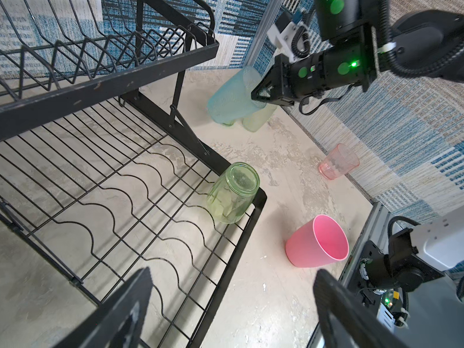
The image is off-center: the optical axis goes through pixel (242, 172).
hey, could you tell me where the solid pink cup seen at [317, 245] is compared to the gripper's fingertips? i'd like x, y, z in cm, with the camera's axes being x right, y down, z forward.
15.0, 7.6, 24.4
